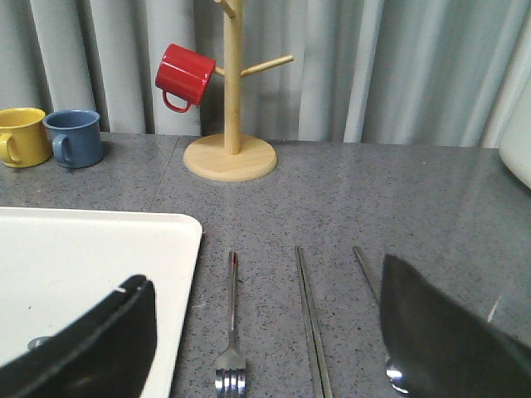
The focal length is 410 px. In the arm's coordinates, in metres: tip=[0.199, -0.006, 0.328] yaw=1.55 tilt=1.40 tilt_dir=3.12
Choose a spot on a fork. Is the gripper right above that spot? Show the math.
Fork: pixel (229, 365)
Spot straight below the gripper: below the image
Gap right in the image ~ -0.033 m
Gap up in the image ~ 0.136 m
Image right, in the arm's axes = (cos(yaw), sin(yaw)) = (cos(1.55), sin(1.55)) = (0.021, 1.000)
Image up, in the arm's axes = (-sin(yaw), cos(yaw)) = (-1.000, 0.021)
Move = gap right * image right + gap up * image up = -0.033 * (0.021, 1.000) + 0.136 * (-1.000, 0.021) = (-0.137, -0.030) m
Target = tip + move = (0.199, -0.006) + (-0.137, -0.030) = (0.062, -0.036) m
Distance to move = sqrt((-0.137)**2 + (-0.030)**2) = 0.140 m
Lined up (within 0.02 m)? 0.140 >= 0.02, so no
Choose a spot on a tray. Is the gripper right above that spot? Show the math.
Tray: pixel (65, 257)
Spot straight below the gripper: below the image
Gap right in the image ~ -0.218 m
Gap up in the image ~ 0.261 m
Image right, in the arm's axes = (cos(yaw), sin(yaw)) = (cos(1.55), sin(1.55)) = (0.021, 1.000)
Image up, in the arm's axes = (-sin(yaw), cos(yaw)) = (-1.000, 0.021)
Move = gap right * image right + gap up * image up = -0.218 * (0.021, 1.000) + 0.261 * (-1.000, 0.021) = (-0.266, -0.213) m
Target = tip + move = (0.199, -0.006) + (-0.266, -0.213) = (-0.067, -0.219) m
Distance to move = sqrt((-0.266)**2 + (-0.213)**2) = 0.341 m
Lined up (within 0.02 m)? 0.341 >= 0.02, so no
